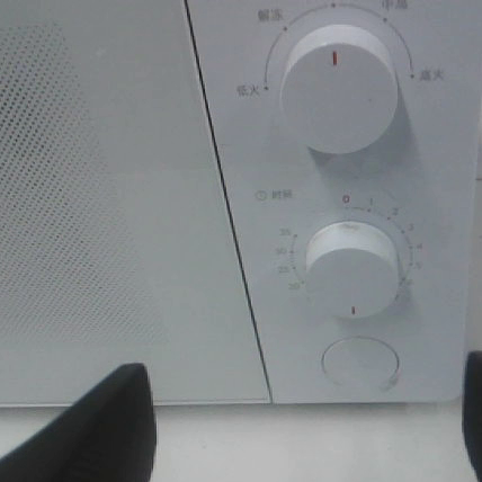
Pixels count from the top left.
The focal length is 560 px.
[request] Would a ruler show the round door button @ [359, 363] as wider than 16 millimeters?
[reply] yes
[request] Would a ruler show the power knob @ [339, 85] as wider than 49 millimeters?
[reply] no
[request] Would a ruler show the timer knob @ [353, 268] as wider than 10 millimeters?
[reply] yes
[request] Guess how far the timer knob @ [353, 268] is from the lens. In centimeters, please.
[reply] ~21.1 centimeters
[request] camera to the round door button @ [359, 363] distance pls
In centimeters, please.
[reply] ~26.3 centimeters
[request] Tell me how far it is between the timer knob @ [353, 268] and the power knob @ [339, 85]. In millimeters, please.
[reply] ~70 millimeters
